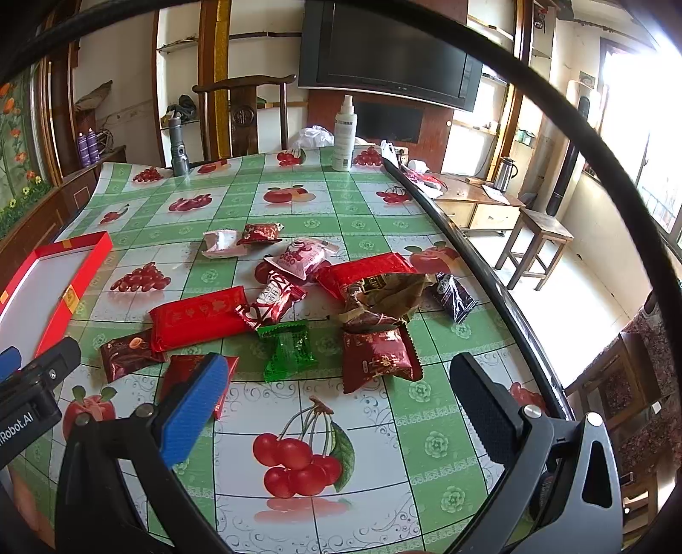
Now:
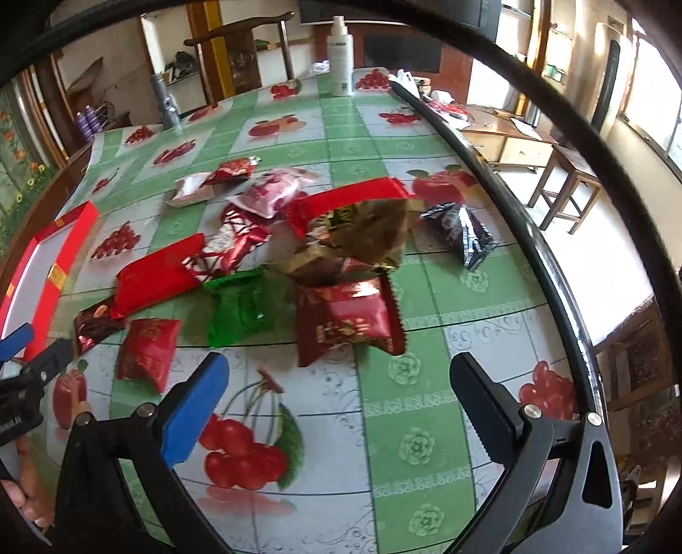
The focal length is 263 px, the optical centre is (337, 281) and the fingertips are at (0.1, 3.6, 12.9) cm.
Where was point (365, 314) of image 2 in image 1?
[395, 352]
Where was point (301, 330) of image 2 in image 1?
[347, 366]
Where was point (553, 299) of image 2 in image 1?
[520, 340]
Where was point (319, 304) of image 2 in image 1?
[364, 345]
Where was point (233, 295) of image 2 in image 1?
[288, 340]
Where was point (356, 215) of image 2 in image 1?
[383, 283]
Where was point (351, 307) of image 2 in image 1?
[386, 347]
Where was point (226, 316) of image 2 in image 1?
[282, 356]
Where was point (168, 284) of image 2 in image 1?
[217, 326]
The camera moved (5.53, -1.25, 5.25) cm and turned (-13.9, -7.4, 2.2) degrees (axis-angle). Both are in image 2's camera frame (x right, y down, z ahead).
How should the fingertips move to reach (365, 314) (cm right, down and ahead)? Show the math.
Match in image 1: (395, 352)
Lens distortion: small
Corrected for the turn = (395, 352) rotated by (13.9, 7.4, -2.2) degrees = (431, 285)
Shift in x = 431 - 365 = 66 px
Pixels from centre = 431 - 337 = 94 px
Depth = (focal length · move right - pixels from centre · move ahead) / shift = (263 · 5.53 - 94 · 5.25) / 66 = (1454.39 - 493.5) / 66 = 960.89 / 66 = 14.6 cm
Right of the camera = (x - centre x) · depth / focal length = (365 - 337) · 14.6 / 263 = 1.6 cm
Down from the camera = (y - centre y) · depth / focal length = (314 - 281) · 14.6 / 263 = 1.8 cm
From the fingertips = (right, down, depth) - fingertips = (1.6, 1.8, 14.6) - (0.1, 3.6, 12.9) = (1.5, -1.8, 1.7) cm
If I closed now, would that point be between the fingertips? no
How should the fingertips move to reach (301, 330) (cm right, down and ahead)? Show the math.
Match in image 1: (347, 366)
Lens distortion: small
Corrected for the turn = (347, 366) rotated by (13.9, 7.4, -2.2) degrees = (382, 299)
Shift in x = 382 - 301 = 81 px
Pixels from centre = 382 - 337 = 45 px
Depth = (focal length · move right - pixels from centre · move ahead) / shift = (263 · 5.53 - 45 · 5.25) / 81 = (1454.39 - 236.25) / 81 = 1218.14 / 81 = 15.0 cm
Right of the camera = (x - centre x) · depth / focal length = (301 - 337) · 15.0 / 263 = -2.1 cm
Down from the camera = (y - centre y) · depth / focal length = (330 - 281) · 15.0 / 263 = 2.8 cm
From the fingertips = (right, down, depth) - fingertips = (-2.1, 2.8, 15.0) - (0.1, 3.6, 12.9) = (-2.2, -0.8, 2.1) cm
If I closed now, would that point be between the fingertips? no
